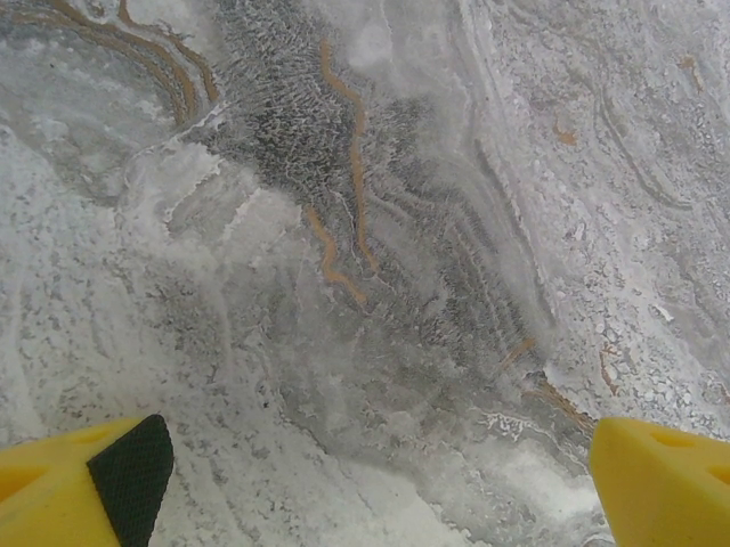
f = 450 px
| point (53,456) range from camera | 2.9in |
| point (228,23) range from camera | 4.4in |
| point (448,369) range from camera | 4.9in |
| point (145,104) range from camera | 4.2in |
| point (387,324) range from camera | 4.7in |
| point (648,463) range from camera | 2.9in |
